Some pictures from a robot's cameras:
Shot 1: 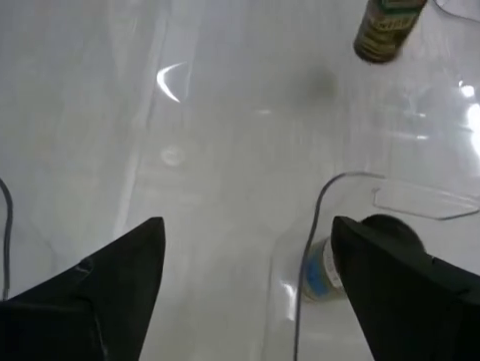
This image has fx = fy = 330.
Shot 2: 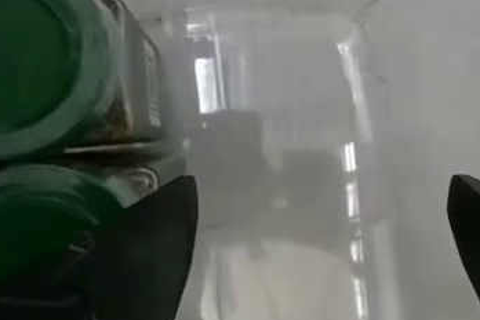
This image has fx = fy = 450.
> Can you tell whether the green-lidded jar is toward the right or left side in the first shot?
Right
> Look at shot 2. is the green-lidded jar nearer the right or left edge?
Left
